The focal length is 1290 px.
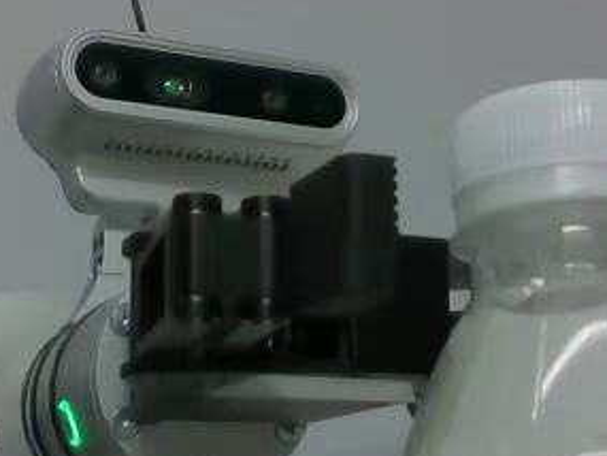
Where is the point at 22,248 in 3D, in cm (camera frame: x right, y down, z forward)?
(-16.4, 1.2, 74.9)

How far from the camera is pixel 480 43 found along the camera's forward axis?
782 mm

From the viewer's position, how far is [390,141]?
782 mm

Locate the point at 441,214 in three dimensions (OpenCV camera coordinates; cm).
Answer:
(8.5, -0.8, 79.4)

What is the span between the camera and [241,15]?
2.478 feet

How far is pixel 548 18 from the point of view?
78.7 centimetres

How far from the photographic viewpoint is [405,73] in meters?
0.777

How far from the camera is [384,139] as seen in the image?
781 millimetres

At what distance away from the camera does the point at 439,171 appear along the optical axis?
0.789 meters

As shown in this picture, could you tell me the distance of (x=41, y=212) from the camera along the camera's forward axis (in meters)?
0.747

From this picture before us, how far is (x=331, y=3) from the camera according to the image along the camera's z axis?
0.762 meters
